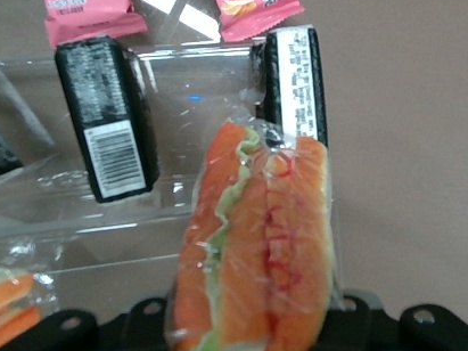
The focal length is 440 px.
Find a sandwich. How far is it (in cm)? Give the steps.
Position in the image: (254, 285)
Edges: (182, 250), (333, 279)
Apparent span = √((333 - 182)² + (279 - 250)²) = 154 px
Real span ≈ 4.0 cm
Depth = focal length · real span / apparent span = 440 · 4.0 / 154 = 11.4 cm
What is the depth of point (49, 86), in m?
0.320
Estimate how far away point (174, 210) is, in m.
0.338
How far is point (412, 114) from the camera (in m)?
0.376
